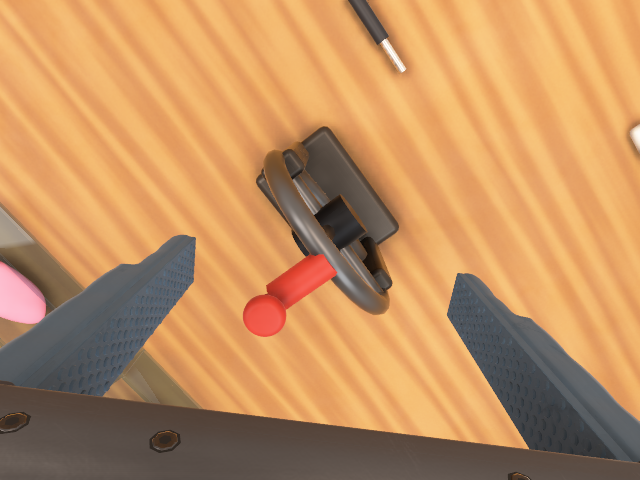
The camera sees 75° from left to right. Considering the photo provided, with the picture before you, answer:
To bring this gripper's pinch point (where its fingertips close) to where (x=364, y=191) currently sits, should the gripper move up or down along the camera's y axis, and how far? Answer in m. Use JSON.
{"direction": "up", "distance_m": 0.055}

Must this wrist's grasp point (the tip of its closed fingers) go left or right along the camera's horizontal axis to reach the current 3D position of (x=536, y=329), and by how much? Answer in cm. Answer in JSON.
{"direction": "right", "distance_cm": 7.7}

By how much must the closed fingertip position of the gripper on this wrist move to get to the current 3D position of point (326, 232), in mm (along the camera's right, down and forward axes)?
(1, -22, 0)

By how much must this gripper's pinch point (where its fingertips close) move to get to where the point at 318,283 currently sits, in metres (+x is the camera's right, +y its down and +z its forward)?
(-0.003, 0.002, -0.012)

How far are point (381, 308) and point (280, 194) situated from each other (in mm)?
81

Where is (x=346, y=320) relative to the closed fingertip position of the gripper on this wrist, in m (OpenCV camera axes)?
(0.021, 0.051, 0.152)

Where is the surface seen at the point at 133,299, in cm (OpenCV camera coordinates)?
(-6.1, 1.9, 13.6)

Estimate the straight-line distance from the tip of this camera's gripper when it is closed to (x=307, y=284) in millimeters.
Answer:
16

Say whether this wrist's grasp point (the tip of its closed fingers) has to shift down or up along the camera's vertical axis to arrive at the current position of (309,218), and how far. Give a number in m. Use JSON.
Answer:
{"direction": "up", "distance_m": 0.029}

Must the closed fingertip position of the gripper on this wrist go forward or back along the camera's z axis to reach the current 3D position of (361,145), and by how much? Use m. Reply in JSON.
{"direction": "forward", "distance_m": 0.109}

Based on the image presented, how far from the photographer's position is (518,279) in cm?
34.6

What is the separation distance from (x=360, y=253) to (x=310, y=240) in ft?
0.33

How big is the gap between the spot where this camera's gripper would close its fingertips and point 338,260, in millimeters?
17

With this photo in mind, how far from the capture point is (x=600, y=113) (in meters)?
0.31

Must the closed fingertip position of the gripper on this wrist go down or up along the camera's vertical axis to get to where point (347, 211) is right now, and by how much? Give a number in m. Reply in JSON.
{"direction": "up", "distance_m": 0.034}

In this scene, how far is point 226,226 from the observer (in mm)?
337

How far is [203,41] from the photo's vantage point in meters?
0.30

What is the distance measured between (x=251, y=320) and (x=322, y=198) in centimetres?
12.4

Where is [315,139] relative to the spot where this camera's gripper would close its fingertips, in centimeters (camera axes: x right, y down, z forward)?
(-0.6, -9.1, 9.4)

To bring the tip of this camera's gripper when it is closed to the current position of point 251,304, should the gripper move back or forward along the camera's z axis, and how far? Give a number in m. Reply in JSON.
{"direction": "back", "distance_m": 0.020}
